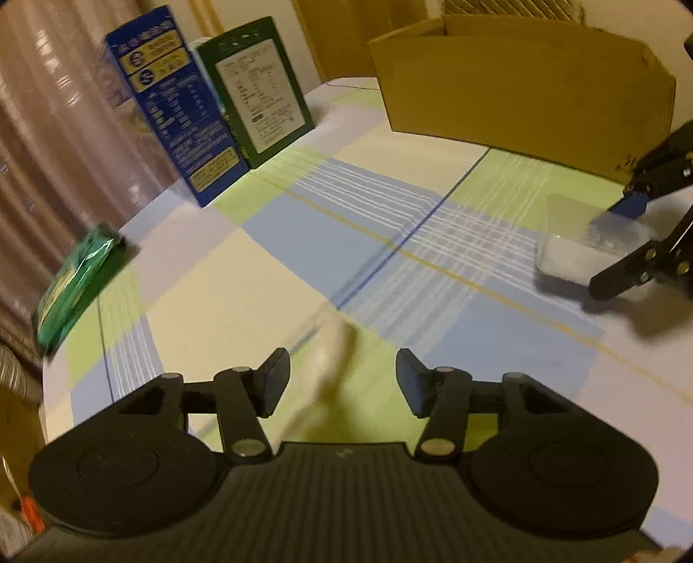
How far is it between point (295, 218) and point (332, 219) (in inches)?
1.74

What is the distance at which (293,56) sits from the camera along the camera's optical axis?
25.00 inches

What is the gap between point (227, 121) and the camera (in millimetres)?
380

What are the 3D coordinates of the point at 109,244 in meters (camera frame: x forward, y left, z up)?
(0.357, 0.322, 0.045)

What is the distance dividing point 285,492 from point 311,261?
23.8 cm

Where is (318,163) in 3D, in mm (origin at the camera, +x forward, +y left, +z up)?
(393, 32, 144)

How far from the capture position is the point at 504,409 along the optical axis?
7.5cm

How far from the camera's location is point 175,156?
351 mm

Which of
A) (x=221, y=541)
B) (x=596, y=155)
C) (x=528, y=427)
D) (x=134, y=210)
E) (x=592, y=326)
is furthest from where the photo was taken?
(x=134, y=210)

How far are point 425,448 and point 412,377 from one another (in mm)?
53

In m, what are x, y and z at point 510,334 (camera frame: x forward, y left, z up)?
(0.184, -0.105, -0.037)

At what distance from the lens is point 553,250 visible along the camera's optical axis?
166 mm

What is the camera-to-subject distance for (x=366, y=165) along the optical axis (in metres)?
0.357

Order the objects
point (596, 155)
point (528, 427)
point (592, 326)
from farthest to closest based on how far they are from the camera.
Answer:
point (596, 155) → point (592, 326) → point (528, 427)

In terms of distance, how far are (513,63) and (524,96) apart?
35 millimetres

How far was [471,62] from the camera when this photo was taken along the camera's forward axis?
0.815ft

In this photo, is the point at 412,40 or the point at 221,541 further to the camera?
the point at 412,40

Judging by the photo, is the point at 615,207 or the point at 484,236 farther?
the point at 484,236

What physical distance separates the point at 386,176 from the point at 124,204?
1239 mm

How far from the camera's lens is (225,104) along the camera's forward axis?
14.22 inches

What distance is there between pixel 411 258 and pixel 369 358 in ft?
0.293

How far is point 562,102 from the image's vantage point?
21.5cm

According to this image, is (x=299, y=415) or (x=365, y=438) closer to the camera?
(x=365, y=438)
